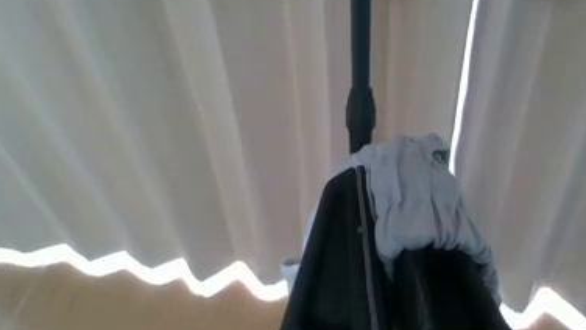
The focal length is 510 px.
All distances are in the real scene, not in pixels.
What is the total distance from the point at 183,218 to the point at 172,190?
4.07 inches

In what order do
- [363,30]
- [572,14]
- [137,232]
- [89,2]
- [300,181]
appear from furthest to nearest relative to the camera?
1. [137,232]
2. [300,181]
3. [89,2]
4. [572,14]
5. [363,30]

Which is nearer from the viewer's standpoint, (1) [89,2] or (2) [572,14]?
(2) [572,14]

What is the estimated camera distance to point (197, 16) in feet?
2.878

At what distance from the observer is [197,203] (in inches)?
49.28

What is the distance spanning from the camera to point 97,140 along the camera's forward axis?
1.137 metres

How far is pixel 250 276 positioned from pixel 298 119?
60.6 cm

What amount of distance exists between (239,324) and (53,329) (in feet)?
1.648

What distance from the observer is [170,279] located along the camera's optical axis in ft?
4.809

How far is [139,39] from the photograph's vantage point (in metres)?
0.942

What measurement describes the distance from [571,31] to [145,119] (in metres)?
0.786

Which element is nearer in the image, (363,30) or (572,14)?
(363,30)

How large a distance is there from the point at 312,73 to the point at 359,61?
331mm

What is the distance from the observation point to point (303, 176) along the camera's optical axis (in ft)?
3.619

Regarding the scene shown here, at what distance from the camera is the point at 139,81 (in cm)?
100.3

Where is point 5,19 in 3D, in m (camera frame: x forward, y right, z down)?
(0.958, -0.497, -0.251)

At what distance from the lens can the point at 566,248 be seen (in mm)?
1050

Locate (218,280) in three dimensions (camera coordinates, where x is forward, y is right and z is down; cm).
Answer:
(143.8, -20.4, 32.8)

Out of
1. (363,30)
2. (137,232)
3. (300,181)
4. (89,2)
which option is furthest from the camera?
(137,232)

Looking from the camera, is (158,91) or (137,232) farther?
(137,232)

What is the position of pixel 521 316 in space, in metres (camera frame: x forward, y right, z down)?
(1.218, 0.579, 0.384)

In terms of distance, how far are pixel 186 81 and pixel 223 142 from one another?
14.7cm

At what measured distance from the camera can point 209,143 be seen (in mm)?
1115
